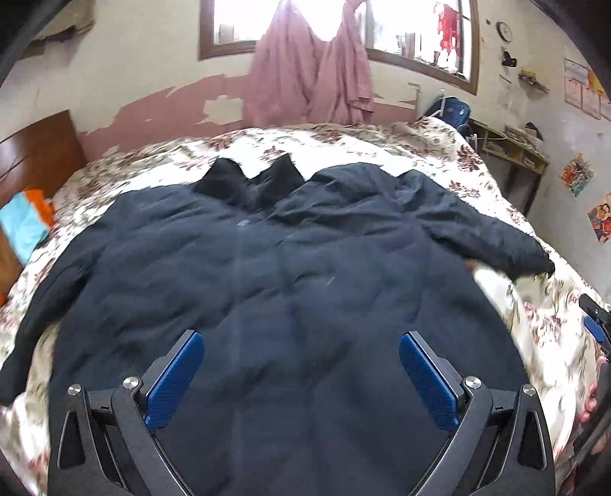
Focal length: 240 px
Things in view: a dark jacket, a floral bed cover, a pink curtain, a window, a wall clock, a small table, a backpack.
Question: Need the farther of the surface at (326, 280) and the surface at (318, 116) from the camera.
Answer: surface at (318, 116)

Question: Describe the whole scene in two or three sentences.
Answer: A dark navy jacket is spread out on a bed with a white and red floral cover, with gripper fingers with blue pads in the foreground. Behind the bed, pink fabric hangs at a window above a wall with peeling pink and cream paint. On the right are a small table, a dark blue bag and pictures on the wall.

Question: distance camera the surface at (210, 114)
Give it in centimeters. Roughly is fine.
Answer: 98

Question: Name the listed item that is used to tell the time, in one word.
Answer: Clock

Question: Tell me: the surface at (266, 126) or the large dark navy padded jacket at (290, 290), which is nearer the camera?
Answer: large dark navy padded jacket at (290, 290)

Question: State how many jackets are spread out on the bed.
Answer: There is one jacket spread out on the bed.

